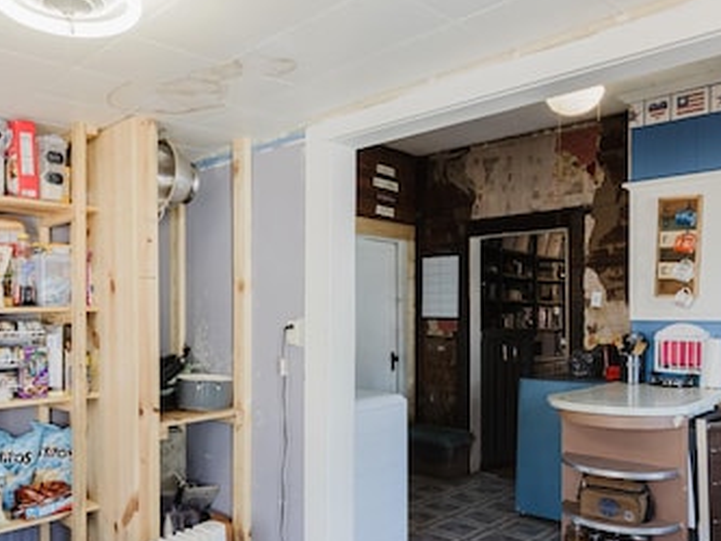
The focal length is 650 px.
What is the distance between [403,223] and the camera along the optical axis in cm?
559

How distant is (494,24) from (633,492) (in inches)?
92.7

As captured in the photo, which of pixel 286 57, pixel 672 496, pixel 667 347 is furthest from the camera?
pixel 667 347

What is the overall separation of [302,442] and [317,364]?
34cm

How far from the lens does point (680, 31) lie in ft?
5.56

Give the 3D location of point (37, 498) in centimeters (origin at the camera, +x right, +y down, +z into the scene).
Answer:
(-126, 89, 240)

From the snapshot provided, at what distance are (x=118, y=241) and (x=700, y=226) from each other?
3346 mm

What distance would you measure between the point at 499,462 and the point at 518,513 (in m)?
1.22

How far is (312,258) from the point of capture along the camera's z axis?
2.59m

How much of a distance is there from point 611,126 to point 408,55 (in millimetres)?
3110

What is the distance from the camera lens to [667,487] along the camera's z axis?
124 inches

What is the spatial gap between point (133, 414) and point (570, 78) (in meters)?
1.86

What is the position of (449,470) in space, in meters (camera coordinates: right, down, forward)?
(0.71, 1.62, 5.14)

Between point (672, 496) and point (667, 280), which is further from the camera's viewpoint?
point (667, 280)

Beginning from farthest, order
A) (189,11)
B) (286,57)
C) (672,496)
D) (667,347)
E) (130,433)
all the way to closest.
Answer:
1. (667,347)
2. (672,496)
3. (130,433)
4. (286,57)
5. (189,11)

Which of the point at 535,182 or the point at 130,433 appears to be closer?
the point at 130,433

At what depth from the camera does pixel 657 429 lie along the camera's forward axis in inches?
121

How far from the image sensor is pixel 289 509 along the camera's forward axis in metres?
2.63

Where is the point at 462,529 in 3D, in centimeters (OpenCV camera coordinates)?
(65, 167, 407)

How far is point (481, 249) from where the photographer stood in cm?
562

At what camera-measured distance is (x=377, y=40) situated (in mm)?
1905

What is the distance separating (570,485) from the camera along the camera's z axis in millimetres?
3358

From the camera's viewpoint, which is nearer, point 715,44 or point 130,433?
point 715,44
